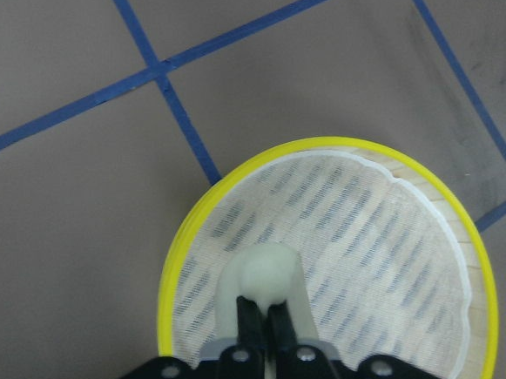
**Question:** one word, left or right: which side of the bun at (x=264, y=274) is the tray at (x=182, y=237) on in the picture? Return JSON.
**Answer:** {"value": "left"}

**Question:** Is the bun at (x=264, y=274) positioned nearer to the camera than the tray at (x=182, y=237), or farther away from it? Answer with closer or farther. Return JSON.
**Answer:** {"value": "closer"}

